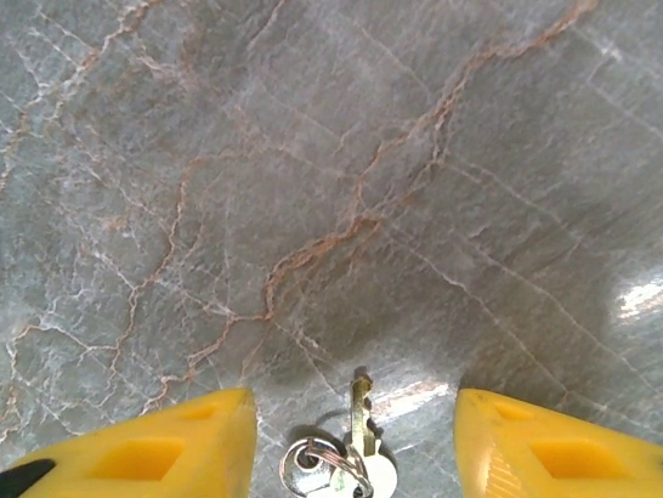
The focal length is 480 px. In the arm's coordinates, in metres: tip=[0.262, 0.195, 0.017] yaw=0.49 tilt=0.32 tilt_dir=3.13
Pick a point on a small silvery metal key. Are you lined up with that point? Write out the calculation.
Small silvery metal key: at (360, 436)
Spot straight below the gripper: (362, 397)
Gap right in the image ≈ 0.001 m
Gap up in the image ≈ -0.009 m
Image right, in the arm's axes = (cos(yaw), sin(yaw)) = (cos(0.49), sin(0.49)) = (0.882, 0.471)
Image up, in the arm's axes = (-sin(yaw), cos(yaw)) = (-0.471, 0.882)
Move = gap right × image right + gap up × image up = 0.001 × (0.882, 0.471) + (-0.009) × (-0.471, 0.882) = (0.005, -0.007) m
Goal = tip + move = (0.262, 0.195) + (0.005, -0.007) = (0.267, 0.188) m
Distance to move = √(0.005² + (-0.007)²) = 0.009 m
Lined up (within 0.02 m)? 0.009 < 0.02, so yes
